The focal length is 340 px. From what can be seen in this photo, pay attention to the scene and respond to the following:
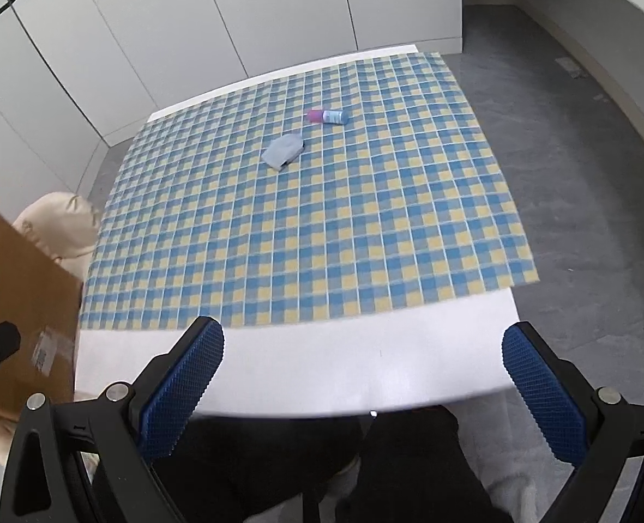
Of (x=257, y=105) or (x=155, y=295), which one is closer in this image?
(x=155, y=295)

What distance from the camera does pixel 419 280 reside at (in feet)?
1.01

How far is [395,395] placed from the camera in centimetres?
27.1

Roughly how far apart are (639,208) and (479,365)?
3.051 ft

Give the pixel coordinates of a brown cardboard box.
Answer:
(5, 311)

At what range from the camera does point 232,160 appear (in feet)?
1.48

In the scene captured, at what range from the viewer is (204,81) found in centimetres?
123.8

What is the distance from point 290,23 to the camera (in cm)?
103.0

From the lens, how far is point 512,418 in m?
0.61

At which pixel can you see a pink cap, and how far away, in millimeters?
(314,116), 434 millimeters

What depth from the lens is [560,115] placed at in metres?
0.87

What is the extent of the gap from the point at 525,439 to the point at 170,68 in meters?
1.73

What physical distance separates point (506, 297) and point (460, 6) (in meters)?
1.25

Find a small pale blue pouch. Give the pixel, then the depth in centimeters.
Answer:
[283, 151], 41.4 centimeters

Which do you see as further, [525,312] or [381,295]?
[525,312]

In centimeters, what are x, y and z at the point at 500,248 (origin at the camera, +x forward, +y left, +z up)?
(29.9, -17.5, 1.0)

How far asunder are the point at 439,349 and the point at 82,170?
1730 mm

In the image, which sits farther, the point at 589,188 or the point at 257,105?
the point at 589,188

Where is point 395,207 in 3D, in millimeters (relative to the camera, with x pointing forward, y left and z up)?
(350, -78, 58)

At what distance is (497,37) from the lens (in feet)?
3.75
